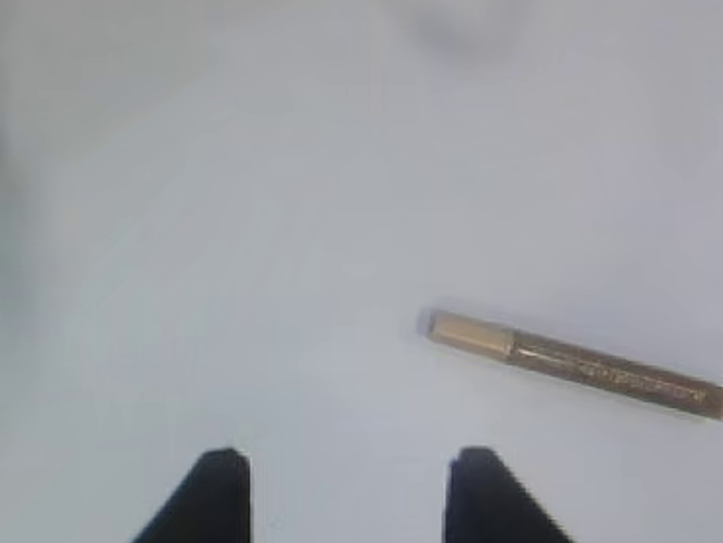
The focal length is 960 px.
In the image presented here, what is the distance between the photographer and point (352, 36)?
0.385m

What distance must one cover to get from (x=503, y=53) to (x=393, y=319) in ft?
0.386

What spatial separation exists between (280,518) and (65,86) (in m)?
0.187

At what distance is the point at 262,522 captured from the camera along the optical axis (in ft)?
1.240

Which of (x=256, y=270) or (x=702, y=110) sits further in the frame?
(x=702, y=110)

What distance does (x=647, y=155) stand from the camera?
0.405m

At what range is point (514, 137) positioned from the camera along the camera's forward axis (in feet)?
1.298

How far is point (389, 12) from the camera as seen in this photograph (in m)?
0.388

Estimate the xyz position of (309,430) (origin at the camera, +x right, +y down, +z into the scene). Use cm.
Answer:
(-2.1, 6.3, 38.1)

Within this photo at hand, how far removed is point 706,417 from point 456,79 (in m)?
0.171

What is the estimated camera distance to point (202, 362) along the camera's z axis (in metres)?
0.374

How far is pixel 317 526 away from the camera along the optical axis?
382 millimetres

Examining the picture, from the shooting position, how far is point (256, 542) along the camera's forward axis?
37.8cm

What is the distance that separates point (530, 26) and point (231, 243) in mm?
152

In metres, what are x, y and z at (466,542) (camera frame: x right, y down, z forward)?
(0.011, 0.029, 0.104)

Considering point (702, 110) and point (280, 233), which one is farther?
point (702, 110)

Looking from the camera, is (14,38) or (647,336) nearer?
(14,38)

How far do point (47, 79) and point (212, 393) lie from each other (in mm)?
136

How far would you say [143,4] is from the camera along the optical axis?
14.62 inches

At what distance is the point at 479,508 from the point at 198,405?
0.935 ft

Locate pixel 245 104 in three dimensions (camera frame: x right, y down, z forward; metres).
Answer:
(-0.046, -0.066, 0.377)
